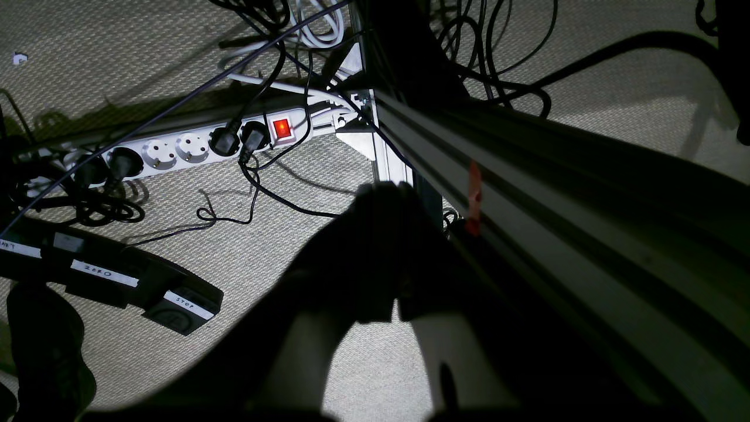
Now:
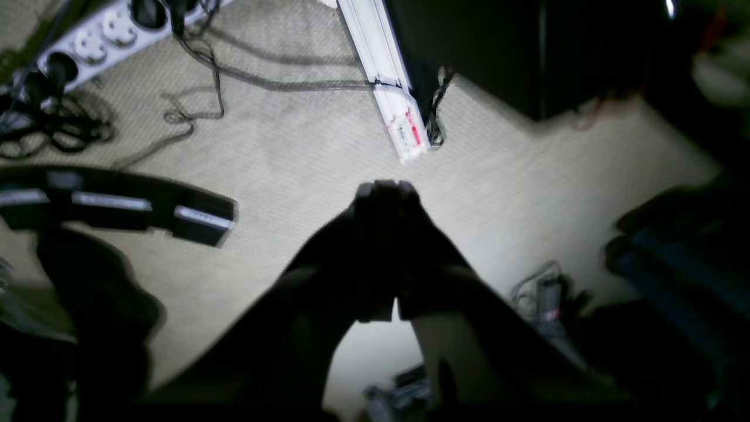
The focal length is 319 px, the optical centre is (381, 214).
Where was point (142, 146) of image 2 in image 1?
[158, 229]
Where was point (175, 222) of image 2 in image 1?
[154, 303]
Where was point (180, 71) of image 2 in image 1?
[225, 175]
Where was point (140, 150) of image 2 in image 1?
[155, 233]
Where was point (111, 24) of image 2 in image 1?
[188, 141]
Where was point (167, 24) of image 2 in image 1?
[237, 152]
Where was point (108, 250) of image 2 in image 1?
[70, 315]
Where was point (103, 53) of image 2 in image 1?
[171, 159]
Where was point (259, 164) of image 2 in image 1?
[259, 266]
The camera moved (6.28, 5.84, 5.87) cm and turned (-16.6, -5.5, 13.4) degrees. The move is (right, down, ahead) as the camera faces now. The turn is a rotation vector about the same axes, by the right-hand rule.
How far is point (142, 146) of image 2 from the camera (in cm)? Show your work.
Same point in image 1: (158, 229)
Lens distortion: small
Without the rotation = (158, 229) rotated by (16.6, 5.5, -13.4) degrees = (198, 184)
Disparity in x = 198 − 142 = 56 px
Pixels from centre = 198 − 381 = -183 px
Depth = (focal length × move right − pixels from centre × move ahead) / disparity = (319 × 6.28 − (-183) × 5.87) / 56 = (2003.32 − (-1074.21)) / 56 = 3077.53 / 56 = 55.0 cm
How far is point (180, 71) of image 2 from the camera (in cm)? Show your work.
Same point in image 1: (225, 175)
Lens distortion: small
Without the rotation = (225, 175) rotated by (16.6, 5.5, -13.4) degrees = (237, 116)
Disparity in x = 237 − 180 = 57 px
Pixels from centre = 237 − 381 = -144 px
Depth = (focal length × move right − pixels from centre × move ahead) / disparity = (319 × 6.28 − (-144) × 5.87) / 57 = (2003.32 − (-845.28)) / 57 = 2848.6 / 57 = 50.0 cm
